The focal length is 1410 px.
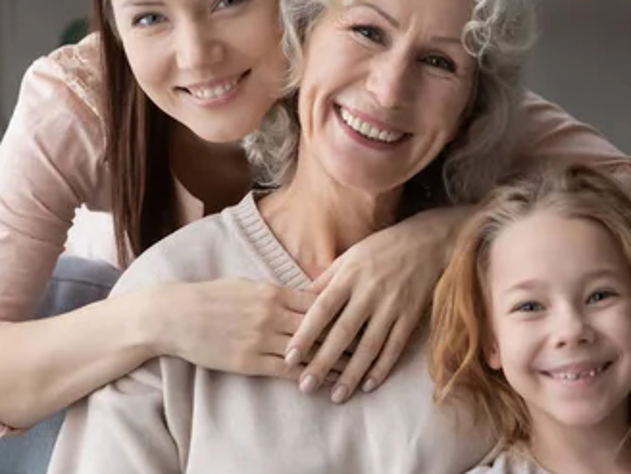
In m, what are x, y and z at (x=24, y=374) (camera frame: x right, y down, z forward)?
(-0.30, 0.14, 1.47)

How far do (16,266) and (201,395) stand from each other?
1.01ft

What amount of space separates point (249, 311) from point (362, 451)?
0.18 metres

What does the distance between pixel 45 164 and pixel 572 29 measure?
1.96m

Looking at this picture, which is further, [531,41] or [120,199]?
[120,199]

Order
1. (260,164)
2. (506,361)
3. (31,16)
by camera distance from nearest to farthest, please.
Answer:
(506,361) < (260,164) < (31,16)

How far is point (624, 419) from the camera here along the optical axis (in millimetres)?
1409

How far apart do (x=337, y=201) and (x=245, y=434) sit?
267 mm

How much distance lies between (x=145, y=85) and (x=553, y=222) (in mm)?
522

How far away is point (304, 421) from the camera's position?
1.42 meters

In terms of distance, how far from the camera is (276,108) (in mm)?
1575

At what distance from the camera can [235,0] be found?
158 cm

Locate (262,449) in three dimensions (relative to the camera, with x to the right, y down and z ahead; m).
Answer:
(-0.05, 0.21, 1.40)

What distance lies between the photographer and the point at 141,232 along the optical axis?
1.73 m

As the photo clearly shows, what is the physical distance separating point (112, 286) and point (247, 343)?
33 centimetres

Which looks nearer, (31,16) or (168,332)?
(168,332)

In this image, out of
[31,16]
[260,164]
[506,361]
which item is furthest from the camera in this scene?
[31,16]

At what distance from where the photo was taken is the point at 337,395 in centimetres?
142

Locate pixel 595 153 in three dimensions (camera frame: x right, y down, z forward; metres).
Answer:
(0.32, -0.10, 1.60)

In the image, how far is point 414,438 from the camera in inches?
55.5

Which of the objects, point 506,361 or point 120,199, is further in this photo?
point 120,199

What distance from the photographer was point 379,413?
4.67ft

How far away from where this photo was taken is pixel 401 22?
1.38m
